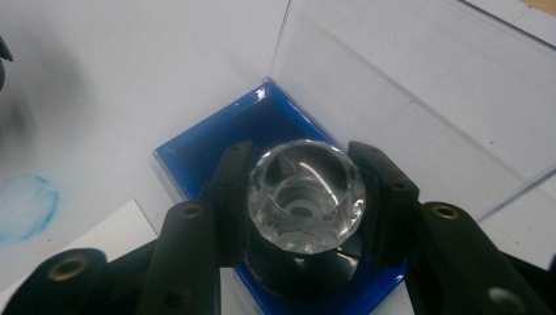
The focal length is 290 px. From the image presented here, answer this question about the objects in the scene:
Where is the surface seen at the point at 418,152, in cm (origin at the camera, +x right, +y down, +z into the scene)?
(8.7, -0.3, 17.3)

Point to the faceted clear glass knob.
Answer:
(304, 196)

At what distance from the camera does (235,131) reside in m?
0.17

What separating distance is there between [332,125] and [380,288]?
0.10 m

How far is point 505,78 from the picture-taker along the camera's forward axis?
0.20m

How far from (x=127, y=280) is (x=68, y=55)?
0.778 feet

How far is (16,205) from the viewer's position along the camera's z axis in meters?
0.17

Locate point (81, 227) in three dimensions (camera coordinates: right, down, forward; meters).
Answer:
(-0.109, 0.039, 0.159)

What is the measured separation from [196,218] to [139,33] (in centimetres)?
22.5

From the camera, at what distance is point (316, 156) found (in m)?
0.09

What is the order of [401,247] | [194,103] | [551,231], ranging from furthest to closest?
[194,103] → [551,231] → [401,247]

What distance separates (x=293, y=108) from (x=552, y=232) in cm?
15.2

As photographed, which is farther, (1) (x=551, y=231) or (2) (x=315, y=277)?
(1) (x=551, y=231)

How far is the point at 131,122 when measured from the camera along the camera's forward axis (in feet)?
0.63

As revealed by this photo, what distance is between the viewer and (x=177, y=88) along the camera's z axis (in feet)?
0.67

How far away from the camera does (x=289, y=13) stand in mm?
241

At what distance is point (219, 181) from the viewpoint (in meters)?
0.08

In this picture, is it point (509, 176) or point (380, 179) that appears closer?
point (380, 179)
